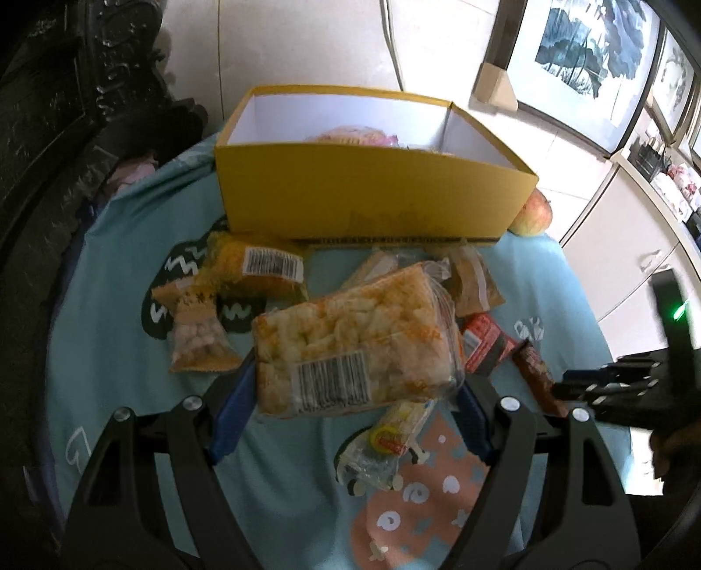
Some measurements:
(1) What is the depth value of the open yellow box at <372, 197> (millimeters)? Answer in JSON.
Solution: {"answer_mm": 233}
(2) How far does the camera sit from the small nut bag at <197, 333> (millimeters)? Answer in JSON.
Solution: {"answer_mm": 185}
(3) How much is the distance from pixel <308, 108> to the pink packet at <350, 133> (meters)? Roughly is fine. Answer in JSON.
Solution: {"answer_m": 0.10}
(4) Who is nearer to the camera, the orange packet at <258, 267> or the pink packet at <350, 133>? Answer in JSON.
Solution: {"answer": "orange packet"}
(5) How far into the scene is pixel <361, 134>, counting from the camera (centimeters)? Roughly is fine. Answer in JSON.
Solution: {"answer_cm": 32}
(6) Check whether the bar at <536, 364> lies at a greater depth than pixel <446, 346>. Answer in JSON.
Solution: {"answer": true}
